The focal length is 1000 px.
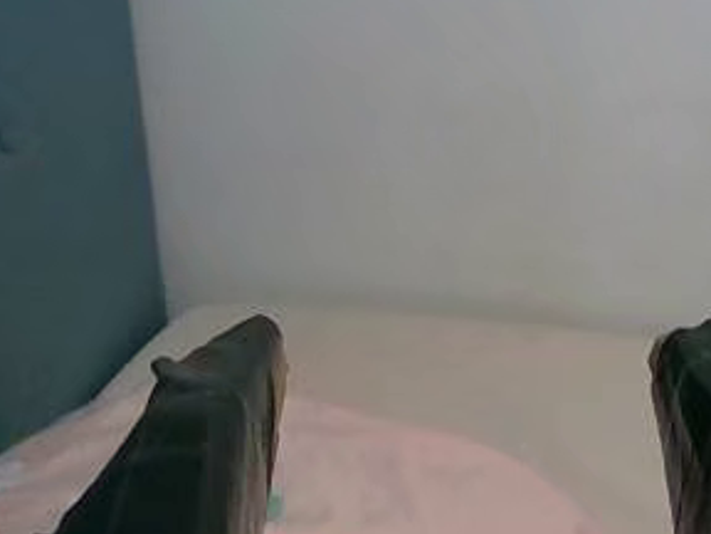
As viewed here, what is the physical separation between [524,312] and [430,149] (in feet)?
0.58

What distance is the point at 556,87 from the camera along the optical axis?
84.5 cm

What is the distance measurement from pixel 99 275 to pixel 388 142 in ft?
0.91

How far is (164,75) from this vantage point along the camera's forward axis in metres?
0.93

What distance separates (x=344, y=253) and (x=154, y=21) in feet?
0.91

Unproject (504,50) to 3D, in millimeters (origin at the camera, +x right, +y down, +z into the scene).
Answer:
(127, -183, 843)

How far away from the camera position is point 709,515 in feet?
0.28

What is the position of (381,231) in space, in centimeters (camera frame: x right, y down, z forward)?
(2.6, -3.4, 93.7)

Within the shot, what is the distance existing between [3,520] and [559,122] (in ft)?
1.80

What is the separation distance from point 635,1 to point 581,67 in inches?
2.70

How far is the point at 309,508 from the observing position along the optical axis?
0.53m

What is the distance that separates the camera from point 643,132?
843mm

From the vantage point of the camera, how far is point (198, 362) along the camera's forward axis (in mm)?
92

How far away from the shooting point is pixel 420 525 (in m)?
0.54

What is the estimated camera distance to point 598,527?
2.265ft

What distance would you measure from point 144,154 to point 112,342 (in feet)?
0.58

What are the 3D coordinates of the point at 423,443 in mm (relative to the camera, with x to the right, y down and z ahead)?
(42, 106, 613)

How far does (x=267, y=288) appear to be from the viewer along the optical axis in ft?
3.26
